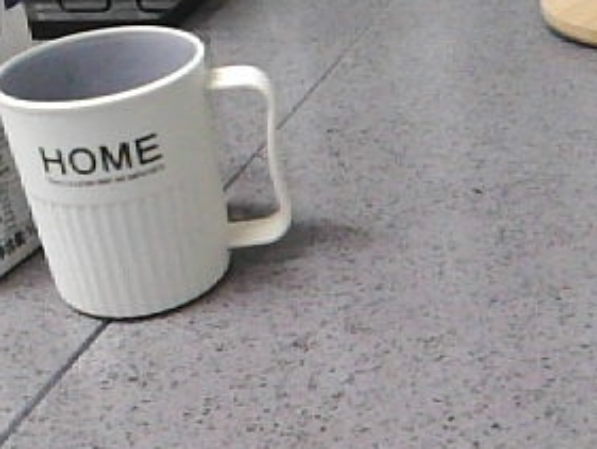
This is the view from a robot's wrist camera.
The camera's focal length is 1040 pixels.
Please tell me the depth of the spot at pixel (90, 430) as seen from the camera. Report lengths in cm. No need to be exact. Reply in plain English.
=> Measured from the camera, the spot at pixel (90, 430) is 37 cm away.
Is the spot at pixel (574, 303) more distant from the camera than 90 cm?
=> no
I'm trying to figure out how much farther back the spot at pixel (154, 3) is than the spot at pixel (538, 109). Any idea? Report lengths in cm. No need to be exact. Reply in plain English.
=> The extra depth of the spot at pixel (154, 3) over the spot at pixel (538, 109) is 22 cm.
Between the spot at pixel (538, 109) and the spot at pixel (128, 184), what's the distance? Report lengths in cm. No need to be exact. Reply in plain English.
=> A string stretched from the spot at pixel (538, 109) to the spot at pixel (128, 184) would measure 25 cm.
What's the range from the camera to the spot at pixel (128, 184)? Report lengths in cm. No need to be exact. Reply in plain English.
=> In this image, the depth of the spot at pixel (128, 184) is roughly 39 cm.
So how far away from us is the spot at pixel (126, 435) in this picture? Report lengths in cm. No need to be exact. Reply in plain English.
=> The spot at pixel (126, 435) has a depth from the camera of 36 cm.
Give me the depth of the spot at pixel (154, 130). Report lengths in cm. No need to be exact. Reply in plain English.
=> The spot at pixel (154, 130) sits 39 cm from the camera.
